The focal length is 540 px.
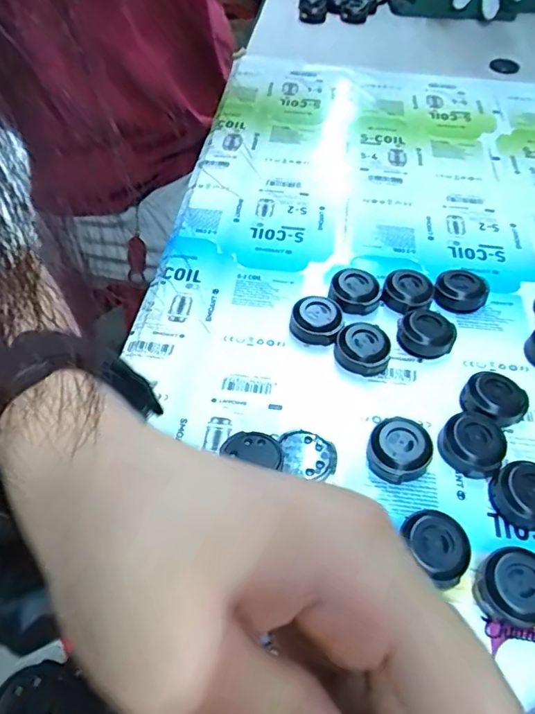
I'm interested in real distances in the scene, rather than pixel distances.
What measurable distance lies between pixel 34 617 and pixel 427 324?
23.6cm

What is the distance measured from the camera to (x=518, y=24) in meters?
0.654

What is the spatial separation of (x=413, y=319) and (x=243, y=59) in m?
0.388

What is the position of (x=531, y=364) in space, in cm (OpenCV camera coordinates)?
(14.9, 0.4, 30.4)

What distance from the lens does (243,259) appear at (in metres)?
0.353

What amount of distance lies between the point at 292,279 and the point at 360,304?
5.1cm

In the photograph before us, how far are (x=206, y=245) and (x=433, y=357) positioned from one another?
16.5cm

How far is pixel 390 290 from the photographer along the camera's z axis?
0.326 m

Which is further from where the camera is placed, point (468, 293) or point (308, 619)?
point (468, 293)

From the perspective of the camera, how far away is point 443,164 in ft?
1.442

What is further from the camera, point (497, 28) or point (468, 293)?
point (497, 28)

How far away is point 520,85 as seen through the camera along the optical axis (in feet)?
1.793

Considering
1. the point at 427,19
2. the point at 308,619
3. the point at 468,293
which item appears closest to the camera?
the point at 308,619

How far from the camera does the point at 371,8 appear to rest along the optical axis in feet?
2.229

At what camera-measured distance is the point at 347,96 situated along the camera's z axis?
52.5 cm

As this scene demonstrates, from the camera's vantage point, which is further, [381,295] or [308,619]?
[381,295]

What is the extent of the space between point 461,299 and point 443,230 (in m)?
0.081

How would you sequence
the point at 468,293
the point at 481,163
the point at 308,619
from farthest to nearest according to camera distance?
the point at 481,163 > the point at 468,293 > the point at 308,619

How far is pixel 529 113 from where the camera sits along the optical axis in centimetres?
51.0

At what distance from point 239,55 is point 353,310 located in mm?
374

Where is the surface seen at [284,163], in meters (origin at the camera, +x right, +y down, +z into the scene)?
(0.014, -0.156, 0.435)

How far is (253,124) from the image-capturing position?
474mm

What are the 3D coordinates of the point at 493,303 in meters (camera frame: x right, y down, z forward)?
(0.141, -0.034, 0.337)
